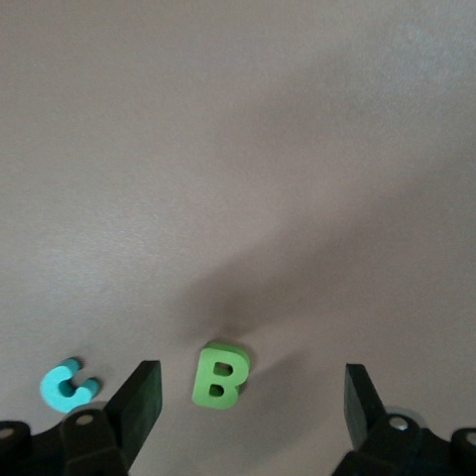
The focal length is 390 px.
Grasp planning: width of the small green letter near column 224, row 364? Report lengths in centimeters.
That'd be about 2.4 centimeters.

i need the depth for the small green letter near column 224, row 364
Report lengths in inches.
Around 7.7 inches.

